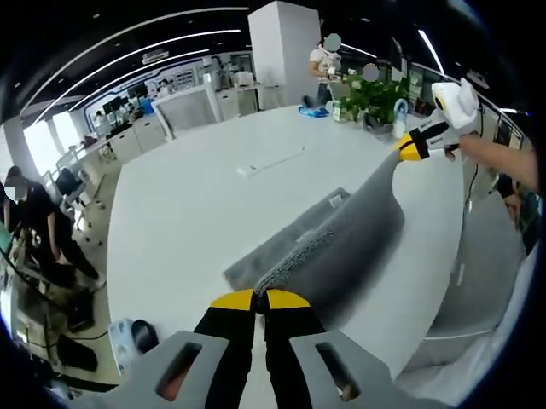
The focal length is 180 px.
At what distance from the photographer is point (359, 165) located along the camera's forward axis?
1.665 feet

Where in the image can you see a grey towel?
[341,243]

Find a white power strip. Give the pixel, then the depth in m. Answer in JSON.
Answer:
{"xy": [269, 162], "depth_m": 0.552}

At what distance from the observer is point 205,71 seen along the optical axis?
15.364ft

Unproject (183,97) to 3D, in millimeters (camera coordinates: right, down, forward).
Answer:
(-509, -677, 881)

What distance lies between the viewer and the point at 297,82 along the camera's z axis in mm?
2756

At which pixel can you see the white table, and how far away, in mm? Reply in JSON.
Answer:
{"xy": [196, 204], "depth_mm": 435}

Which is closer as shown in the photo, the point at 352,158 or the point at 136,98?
the point at 352,158

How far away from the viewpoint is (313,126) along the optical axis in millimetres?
783

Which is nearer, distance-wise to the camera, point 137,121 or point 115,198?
point 115,198

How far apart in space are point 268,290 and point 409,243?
354 mm

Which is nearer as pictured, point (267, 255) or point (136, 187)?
point (267, 255)

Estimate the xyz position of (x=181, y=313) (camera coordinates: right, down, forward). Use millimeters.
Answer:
(-141, 177, 237)

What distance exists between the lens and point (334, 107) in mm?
798

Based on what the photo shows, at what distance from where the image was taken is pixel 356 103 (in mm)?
703

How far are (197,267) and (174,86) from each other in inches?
257.52

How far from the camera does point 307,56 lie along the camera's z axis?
98.35 inches

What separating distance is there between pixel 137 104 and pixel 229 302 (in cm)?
610.7

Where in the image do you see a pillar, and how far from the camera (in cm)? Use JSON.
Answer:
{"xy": [288, 58], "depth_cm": 240.6}

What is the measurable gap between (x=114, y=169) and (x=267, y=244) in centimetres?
408.5

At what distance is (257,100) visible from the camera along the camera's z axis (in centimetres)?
359.7
